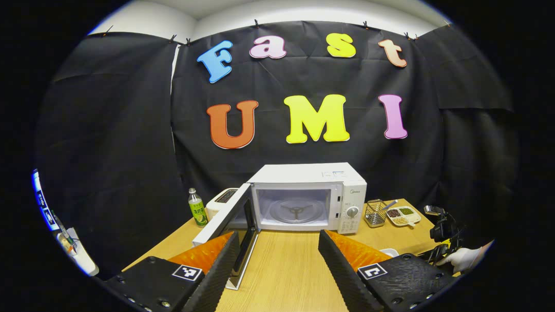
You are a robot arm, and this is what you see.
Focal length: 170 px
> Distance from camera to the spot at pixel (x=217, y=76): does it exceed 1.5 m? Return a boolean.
False
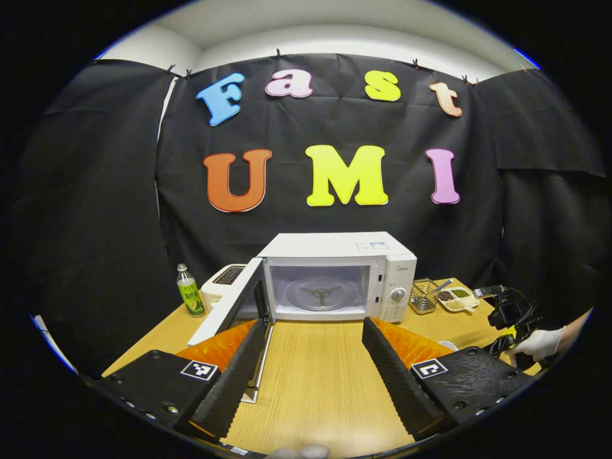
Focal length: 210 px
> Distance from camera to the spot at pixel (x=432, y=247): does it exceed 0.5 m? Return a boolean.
True
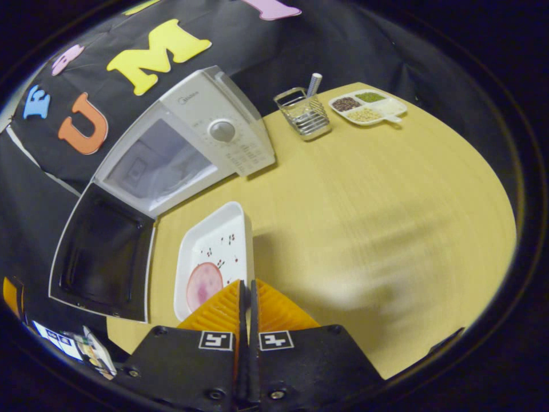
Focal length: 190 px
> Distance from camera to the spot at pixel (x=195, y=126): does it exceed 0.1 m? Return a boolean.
True
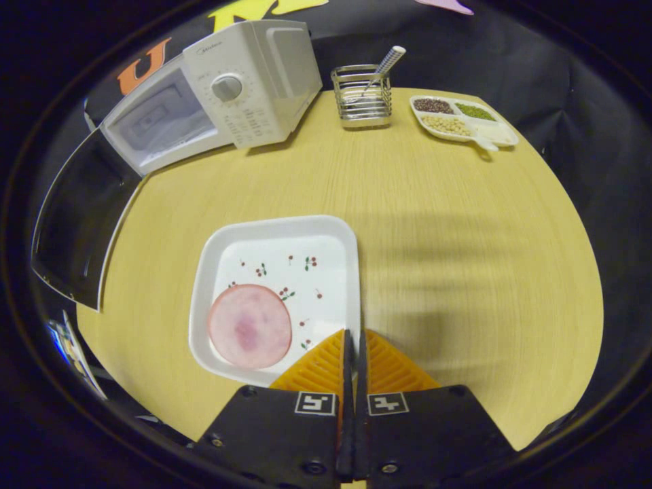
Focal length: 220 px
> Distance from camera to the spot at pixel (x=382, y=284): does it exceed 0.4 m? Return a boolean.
False
